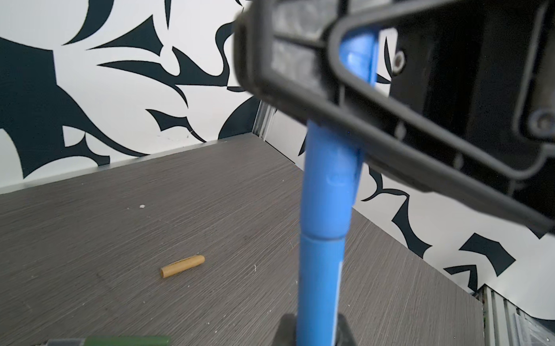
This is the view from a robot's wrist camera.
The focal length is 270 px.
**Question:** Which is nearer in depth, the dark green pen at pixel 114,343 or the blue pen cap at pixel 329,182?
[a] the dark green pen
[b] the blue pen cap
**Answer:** [b]

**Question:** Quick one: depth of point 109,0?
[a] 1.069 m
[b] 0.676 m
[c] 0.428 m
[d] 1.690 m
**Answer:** [c]

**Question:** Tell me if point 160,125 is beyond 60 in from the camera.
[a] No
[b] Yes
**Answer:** [a]

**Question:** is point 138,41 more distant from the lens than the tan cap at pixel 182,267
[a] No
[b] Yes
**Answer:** [b]

